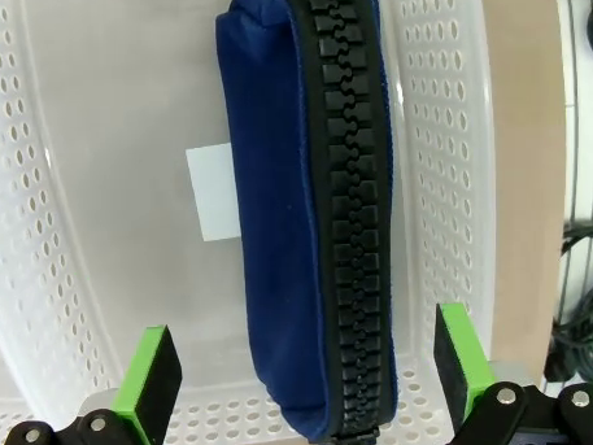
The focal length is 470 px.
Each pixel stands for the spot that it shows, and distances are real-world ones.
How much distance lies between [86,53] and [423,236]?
0.20 meters

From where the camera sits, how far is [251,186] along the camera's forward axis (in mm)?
207

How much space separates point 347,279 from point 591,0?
0.40 m

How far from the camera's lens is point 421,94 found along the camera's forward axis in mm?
207

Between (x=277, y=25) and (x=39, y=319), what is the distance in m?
0.17

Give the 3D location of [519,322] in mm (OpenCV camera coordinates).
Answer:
(151, 68, 290)

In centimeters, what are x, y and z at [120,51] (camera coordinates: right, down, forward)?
(-8.5, -8.4, 20.8)

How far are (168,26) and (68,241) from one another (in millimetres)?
126

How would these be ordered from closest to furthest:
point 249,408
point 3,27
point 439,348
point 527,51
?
point 439,348 < point 3,27 < point 527,51 < point 249,408

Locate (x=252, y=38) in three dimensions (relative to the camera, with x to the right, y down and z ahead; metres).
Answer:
(-0.017, -0.073, 0.177)

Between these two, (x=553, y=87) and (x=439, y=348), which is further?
(x=553, y=87)

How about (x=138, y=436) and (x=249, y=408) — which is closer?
(x=138, y=436)

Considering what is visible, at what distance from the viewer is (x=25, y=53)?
200 millimetres

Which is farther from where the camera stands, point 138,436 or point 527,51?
point 527,51

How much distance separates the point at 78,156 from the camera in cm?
22.3

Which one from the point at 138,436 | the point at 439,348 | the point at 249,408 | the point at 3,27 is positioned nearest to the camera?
the point at 138,436

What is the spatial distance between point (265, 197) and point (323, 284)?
0.06 m

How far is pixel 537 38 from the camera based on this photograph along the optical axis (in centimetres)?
22.8

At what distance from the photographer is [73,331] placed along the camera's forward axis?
0.757ft

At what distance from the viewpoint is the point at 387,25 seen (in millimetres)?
216

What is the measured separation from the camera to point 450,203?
20.2 centimetres

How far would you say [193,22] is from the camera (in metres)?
0.21
